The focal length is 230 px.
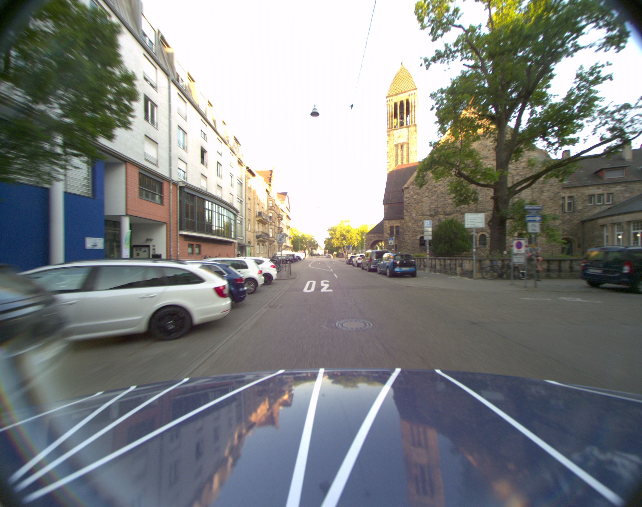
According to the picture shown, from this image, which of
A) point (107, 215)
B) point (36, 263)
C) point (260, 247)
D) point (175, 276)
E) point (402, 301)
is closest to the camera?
point (175, 276)

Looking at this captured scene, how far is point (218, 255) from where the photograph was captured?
26303 millimetres

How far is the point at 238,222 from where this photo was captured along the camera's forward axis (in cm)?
3362

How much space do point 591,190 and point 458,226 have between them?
14.9m

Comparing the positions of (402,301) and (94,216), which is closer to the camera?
(402,301)

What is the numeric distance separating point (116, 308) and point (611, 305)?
12.6 m

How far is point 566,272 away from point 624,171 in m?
25.8

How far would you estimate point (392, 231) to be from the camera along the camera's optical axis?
3462 cm

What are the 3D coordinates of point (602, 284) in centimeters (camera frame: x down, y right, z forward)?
(114, 1135, 911)

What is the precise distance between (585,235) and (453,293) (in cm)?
2941

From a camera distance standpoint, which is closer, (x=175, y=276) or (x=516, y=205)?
(x=175, y=276)

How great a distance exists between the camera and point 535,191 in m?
25.6

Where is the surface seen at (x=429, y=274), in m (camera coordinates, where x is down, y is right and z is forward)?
(1.31, 7.47, 15.76)

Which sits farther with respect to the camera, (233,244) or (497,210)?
(233,244)

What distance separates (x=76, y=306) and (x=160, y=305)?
1064 mm

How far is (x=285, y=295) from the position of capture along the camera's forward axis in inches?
388

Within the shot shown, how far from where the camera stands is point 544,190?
25.3 m

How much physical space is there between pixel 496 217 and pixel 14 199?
26.1 metres

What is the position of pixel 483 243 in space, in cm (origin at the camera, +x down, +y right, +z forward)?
(-180, 2411, 3364)

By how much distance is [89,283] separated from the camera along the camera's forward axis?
3645mm

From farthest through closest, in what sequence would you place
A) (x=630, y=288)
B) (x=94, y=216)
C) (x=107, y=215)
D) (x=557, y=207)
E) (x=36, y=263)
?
(x=557, y=207), (x=107, y=215), (x=94, y=216), (x=36, y=263), (x=630, y=288)

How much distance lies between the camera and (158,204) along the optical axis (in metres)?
17.2

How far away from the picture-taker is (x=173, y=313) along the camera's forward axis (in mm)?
4072
